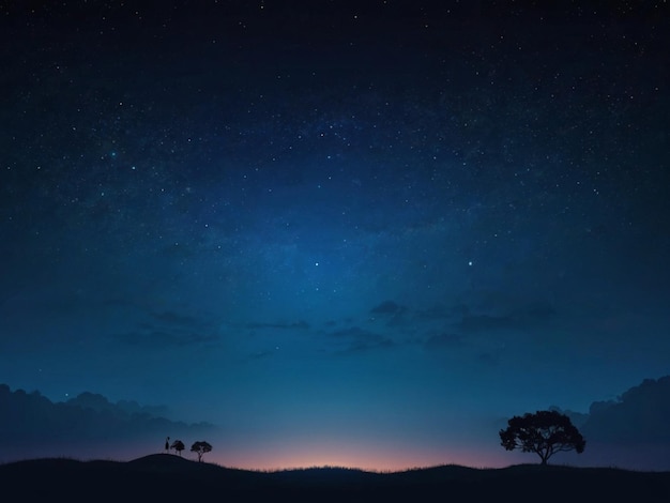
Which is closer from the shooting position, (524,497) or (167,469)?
(524,497)

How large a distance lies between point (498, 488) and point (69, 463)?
34.3 metres

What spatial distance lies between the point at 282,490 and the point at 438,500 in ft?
37.7

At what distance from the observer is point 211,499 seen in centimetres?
4241

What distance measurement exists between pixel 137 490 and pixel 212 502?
20.7 ft

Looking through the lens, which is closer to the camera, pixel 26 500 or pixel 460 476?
pixel 26 500

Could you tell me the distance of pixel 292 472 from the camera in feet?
182

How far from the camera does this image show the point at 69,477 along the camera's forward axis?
45.9 meters

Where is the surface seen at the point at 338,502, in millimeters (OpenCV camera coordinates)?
(259, 17349, 42594)

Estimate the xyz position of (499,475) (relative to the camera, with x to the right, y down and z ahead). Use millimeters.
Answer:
(13439, 18342, 50406)

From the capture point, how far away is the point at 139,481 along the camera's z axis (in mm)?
46500

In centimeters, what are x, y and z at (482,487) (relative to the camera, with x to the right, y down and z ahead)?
(1118, 1793, 4681)

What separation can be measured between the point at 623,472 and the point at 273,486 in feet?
95.1

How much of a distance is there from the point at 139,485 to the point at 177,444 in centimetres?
3261

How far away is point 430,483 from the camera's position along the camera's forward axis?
4844cm

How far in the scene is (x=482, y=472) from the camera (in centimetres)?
5291

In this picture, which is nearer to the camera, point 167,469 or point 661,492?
point 661,492

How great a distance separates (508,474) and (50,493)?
34759 millimetres

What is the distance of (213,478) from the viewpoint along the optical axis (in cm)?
4916

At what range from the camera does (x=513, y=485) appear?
47.1 metres
